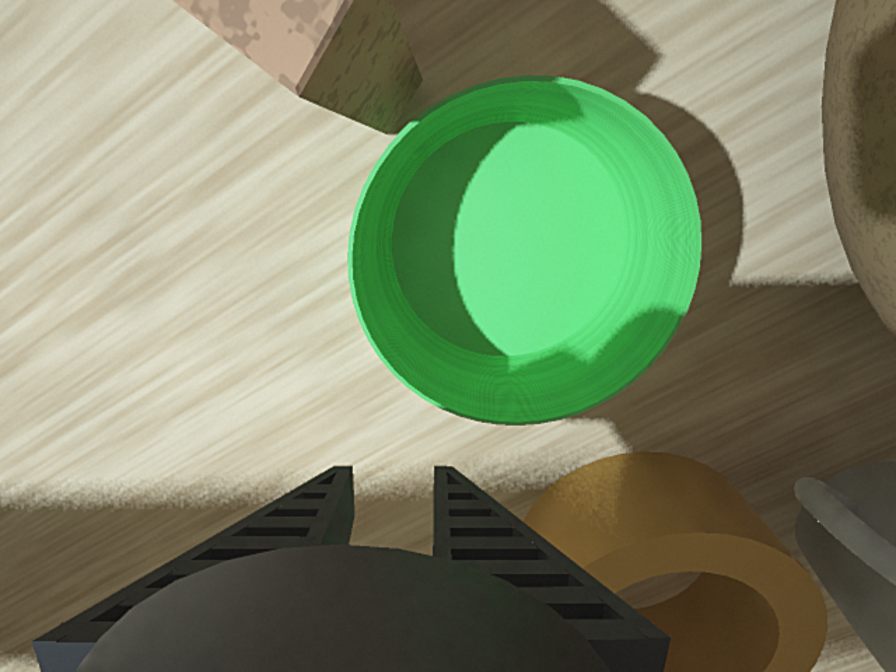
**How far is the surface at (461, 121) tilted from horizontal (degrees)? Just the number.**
76

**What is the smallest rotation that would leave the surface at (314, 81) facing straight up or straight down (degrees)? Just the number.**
89

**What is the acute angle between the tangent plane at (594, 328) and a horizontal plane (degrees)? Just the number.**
71

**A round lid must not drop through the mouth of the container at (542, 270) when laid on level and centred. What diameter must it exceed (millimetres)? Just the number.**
98

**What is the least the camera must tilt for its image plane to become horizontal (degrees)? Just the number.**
20

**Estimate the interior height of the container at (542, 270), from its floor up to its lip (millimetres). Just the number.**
41

